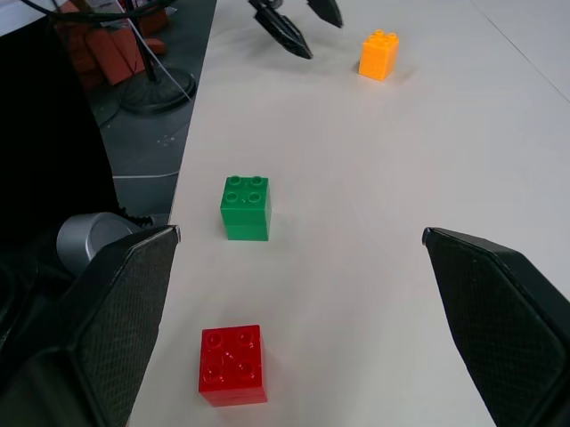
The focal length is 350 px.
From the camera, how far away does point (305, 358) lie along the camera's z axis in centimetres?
20.5

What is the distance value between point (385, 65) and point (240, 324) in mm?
310

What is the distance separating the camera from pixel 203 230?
27.2 centimetres

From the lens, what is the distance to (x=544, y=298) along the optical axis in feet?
0.201

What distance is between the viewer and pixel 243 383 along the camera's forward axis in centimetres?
16.7

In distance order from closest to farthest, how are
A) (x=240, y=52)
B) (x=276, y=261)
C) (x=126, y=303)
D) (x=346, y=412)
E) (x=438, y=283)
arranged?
(x=126, y=303) → (x=438, y=283) → (x=346, y=412) → (x=276, y=261) → (x=240, y=52)

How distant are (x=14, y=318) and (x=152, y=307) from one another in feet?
0.964

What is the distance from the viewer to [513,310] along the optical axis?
64 millimetres

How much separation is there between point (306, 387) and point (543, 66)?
17.07 inches

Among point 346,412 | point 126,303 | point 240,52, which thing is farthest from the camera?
point 240,52

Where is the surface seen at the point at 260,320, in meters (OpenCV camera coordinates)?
(-0.012, 0.068, 0.221)

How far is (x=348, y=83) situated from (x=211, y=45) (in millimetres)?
204

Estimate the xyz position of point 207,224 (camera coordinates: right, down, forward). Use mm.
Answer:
(-57, 9, 276)

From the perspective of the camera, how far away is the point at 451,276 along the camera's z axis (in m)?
0.085

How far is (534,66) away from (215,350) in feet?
1.491

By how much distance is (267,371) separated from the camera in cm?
20.1

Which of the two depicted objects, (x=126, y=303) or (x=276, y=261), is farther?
(x=276, y=261)

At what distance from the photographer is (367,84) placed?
38.4cm

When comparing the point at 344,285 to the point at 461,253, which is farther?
the point at 344,285

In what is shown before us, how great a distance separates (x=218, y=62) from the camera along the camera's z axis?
438mm

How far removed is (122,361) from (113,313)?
0.033 ft

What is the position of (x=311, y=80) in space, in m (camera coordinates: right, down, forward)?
(0.035, -0.151, 0.397)

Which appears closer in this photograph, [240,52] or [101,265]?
[101,265]
